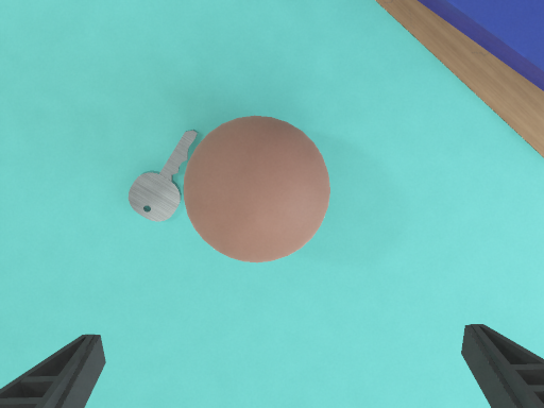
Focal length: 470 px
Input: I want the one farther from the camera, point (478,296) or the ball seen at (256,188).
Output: point (478,296)
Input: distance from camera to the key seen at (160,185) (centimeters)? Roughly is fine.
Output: ~25 centimeters
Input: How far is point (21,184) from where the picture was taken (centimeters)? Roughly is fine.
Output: ~26 centimeters
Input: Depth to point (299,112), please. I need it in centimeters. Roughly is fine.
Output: ~24 centimeters
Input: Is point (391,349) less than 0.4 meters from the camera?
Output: yes
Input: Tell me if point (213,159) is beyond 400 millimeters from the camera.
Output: no
